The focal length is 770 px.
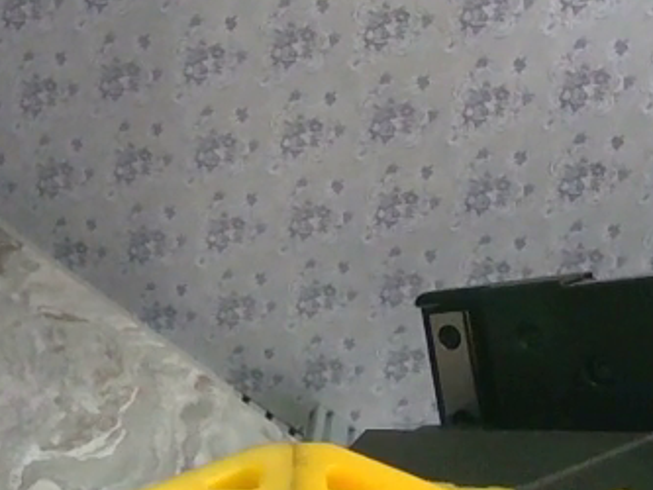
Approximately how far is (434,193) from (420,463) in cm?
62.7

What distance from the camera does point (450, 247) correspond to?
769 mm

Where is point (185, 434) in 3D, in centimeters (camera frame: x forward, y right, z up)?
(67.4, -12.4, -16.4)

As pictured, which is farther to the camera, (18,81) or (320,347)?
(320,347)

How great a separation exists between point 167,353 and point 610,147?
45.8 cm

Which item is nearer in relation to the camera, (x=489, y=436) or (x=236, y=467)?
(x=236, y=467)

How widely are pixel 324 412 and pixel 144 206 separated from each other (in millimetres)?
294

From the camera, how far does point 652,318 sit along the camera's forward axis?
14.8 centimetres

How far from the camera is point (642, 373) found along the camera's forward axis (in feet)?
0.494

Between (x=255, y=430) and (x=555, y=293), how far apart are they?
61.3cm

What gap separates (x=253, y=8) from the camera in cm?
69.3

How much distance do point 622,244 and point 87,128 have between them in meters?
0.535

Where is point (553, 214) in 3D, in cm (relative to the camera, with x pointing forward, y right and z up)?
(74.8, 21.6, 3.0)

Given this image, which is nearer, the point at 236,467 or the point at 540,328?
the point at 236,467

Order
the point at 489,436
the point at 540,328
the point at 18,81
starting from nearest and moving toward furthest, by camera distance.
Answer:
the point at 489,436
the point at 540,328
the point at 18,81

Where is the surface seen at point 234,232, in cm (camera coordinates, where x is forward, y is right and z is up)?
(78.3, -9.5, 1.4)

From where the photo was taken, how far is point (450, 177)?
2.434ft

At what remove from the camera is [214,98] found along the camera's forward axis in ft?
2.396

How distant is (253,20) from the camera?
698 millimetres

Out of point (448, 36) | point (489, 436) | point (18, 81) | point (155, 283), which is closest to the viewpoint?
point (489, 436)

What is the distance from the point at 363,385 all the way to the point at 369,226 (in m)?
0.181

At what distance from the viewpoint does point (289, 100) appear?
725 millimetres

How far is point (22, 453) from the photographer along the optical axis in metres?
0.547
